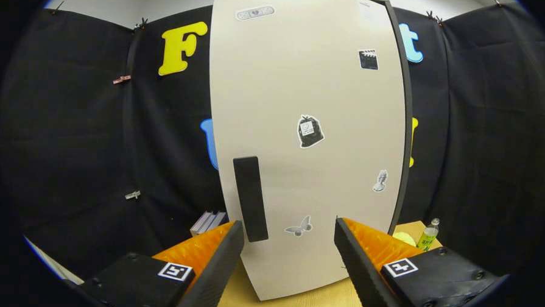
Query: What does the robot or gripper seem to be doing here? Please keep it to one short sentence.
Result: It seems to be approaching a tall pale door or panel, perhaps to open it.
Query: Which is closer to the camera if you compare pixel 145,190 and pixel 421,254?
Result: pixel 421,254
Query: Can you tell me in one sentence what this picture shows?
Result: A two-fingered gripper with orange pads faces a tall off-white door or panel with a dark handle and a few stickers, with black curtains and colourful letter shapes behind it.
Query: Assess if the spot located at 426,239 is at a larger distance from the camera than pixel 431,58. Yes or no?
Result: no
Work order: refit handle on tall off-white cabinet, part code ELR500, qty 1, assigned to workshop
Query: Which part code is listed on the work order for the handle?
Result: Part code ELR500
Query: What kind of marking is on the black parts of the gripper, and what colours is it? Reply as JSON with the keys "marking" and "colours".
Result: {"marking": "square fiducial-style tag", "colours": ["black", "white"]}
